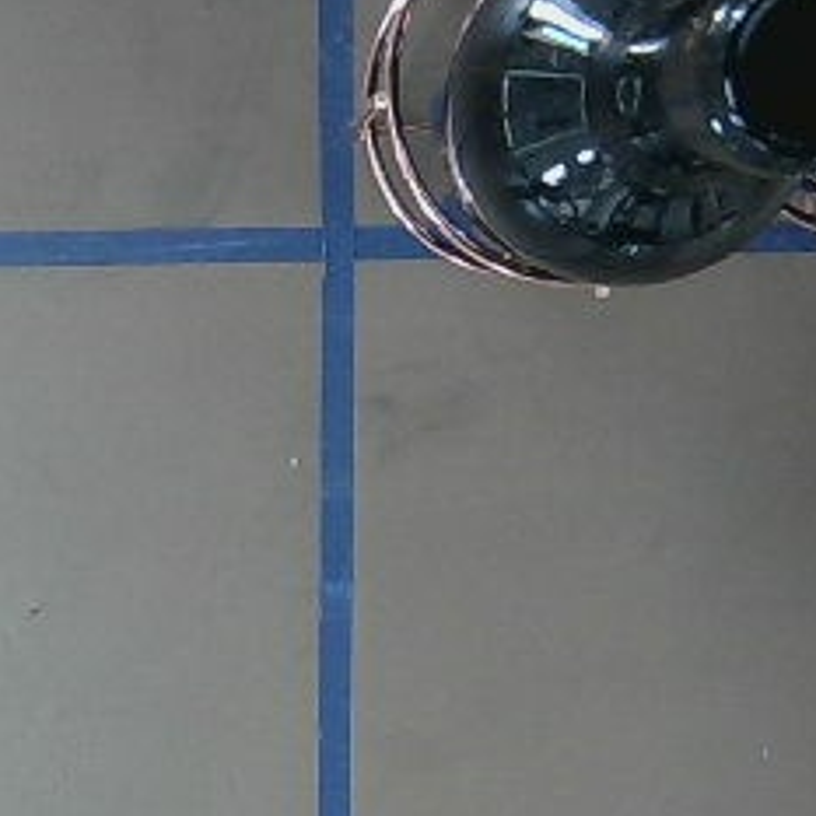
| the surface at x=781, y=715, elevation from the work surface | 0 mm |
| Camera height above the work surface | 481 mm |
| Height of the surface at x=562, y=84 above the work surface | 171 mm |
